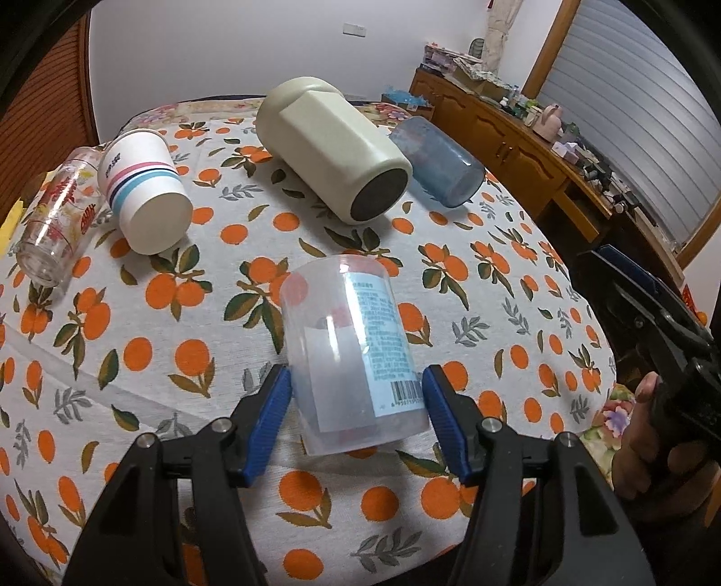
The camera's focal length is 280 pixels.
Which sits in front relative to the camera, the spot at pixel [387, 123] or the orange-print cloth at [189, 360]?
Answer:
The orange-print cloth at [189, 360].
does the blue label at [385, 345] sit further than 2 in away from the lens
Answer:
Yes.
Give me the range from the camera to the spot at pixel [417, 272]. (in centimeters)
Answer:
Depth: 20.6 cm.
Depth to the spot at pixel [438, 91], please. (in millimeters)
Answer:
1495 mm, roughly.
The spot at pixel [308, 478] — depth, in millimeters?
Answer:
Around 112 mm.
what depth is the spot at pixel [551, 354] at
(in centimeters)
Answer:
Maybe 19.9 cm.
